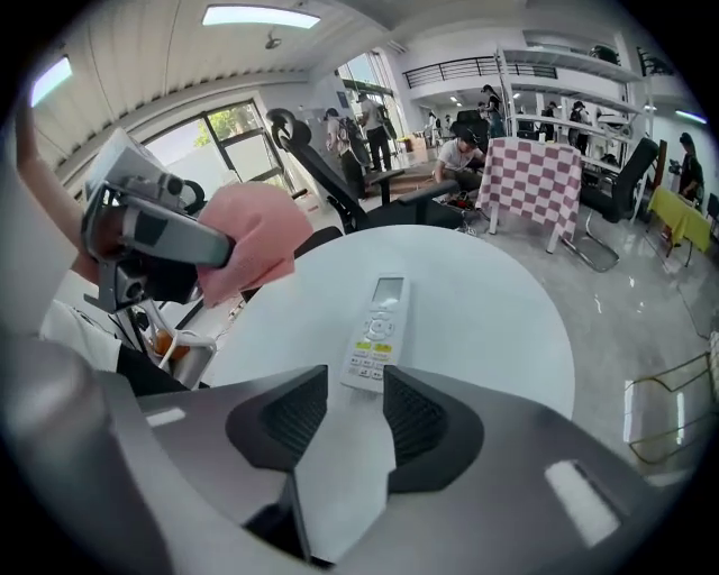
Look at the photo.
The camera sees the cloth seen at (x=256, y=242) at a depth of 3.9 inches.
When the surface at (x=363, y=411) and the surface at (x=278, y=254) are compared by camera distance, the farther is the surface at (x=363, y=411).
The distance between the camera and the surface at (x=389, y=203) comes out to 39.8 inches.
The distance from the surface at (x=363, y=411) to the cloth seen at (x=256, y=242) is 6.5 inches.
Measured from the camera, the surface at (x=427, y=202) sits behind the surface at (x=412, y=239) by 10.7 inches.
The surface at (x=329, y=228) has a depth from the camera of 39.5 inches.
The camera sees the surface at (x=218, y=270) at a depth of 3.8 inches.
